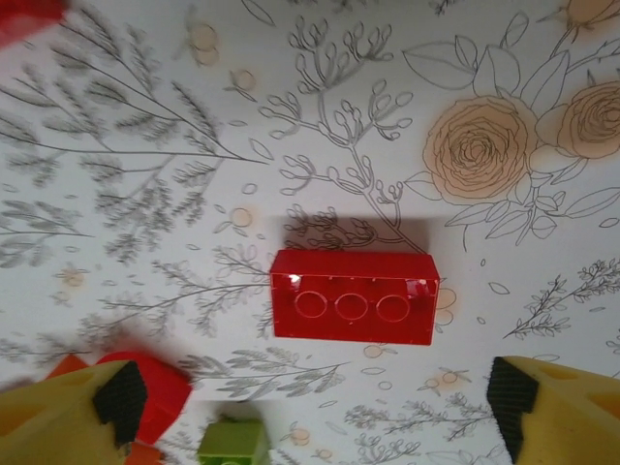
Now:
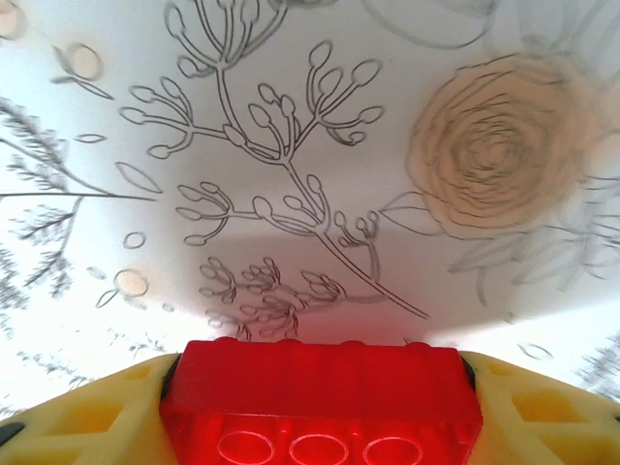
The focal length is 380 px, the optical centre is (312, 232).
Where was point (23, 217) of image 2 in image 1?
[184, 168]
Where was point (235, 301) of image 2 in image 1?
[306, 235]
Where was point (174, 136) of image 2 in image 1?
[288, 126]
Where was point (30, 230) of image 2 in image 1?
[186, 177]
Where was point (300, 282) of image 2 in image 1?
[349, 225]
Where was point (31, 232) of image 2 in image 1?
[187, 178]
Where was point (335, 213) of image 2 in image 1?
[377, 181]
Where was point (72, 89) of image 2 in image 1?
[234, 94]
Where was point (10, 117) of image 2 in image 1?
[194, 107]
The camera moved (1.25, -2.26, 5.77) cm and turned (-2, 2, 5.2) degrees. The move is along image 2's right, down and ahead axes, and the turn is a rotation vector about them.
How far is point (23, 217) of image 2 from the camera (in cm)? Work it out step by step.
Match in image 1: (184, 168)
Lens distortion: small
Corrected for the turn = (184, 168) rotated by (2, -2, -5.2) degrees = (162, 166)
Parallax in x = 162 - 23 = 139 px
Pixels from centre = 162 - 312 = -150 px
Depth = (focal length * move right - pixels from centre * move ahead) / parallax = (380 * 1.25 - (-150) * 5.77) / 139 = (475 - (-865.5)) / 139 = 1340.5 / 139 = 9.6 cm
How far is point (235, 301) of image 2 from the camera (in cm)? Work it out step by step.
Match in image 1: (306, 235)
Lens distortion: small
Corrected for the turn = (306, 235) rotated by (2, -2, -5.2) degrees = (292, 223)
Parallax in y = 223 - 301 = -78 px
Pixels from centre = 223 - 232 = -9 px
Depth = (focal length * move down - pixels from centre * move ahead) / parallax = (380 * (-2.26) - (-9) * 5.77) / (-78) = (-858.8 - (-51.93)) / (-78) = -806.87 / (-78) = 10.3 cm
